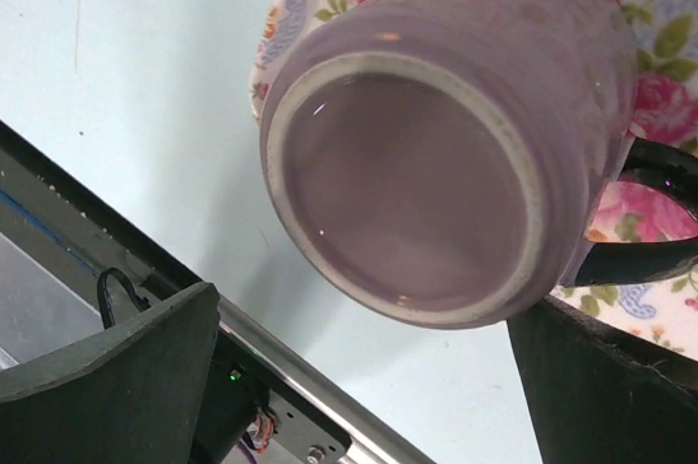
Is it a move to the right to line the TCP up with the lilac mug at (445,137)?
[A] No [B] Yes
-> B
